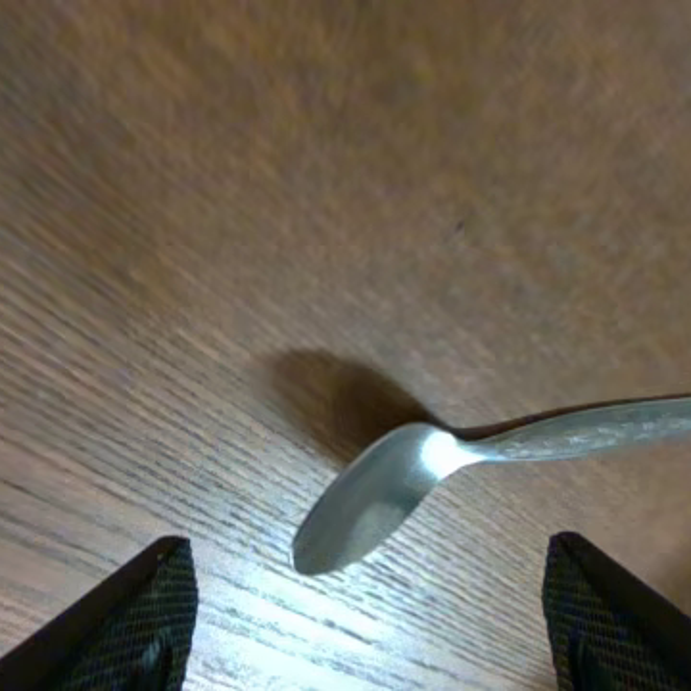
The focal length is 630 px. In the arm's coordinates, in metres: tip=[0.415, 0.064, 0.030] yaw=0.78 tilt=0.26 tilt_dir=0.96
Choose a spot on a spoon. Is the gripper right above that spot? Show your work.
Spoon: at (382, 486)
Spot straight below the gripper: (333, 468)
Error right in the picture ≈ 0.011 m
Error up in the picture ≈ -0.009 m
Picture right, in the arm's axes = (cos(yaw), sin(yaw)) = (cos(0.78), sin(0.78)) = (0.711, 0.703)
Picture up, in the arm's axes = (-sin(yaw), cos(yaw)) = (-0.703, 0.711)
Move = error right × picture right + error up × picture up = 0.011 × (0.711, 0.703) + (-0.009) × (-0.703, 0.711) = (0.014, 0.001) m
Target = tip + move = (0.415, 0.064) + (0.014, 0.001) = (0.429, 0.065) m
Distance to move = √(0.014² + 0.001²) = 0.014 m
Lined up (within 0.02 m)? 0.014 < 0.02, so yes
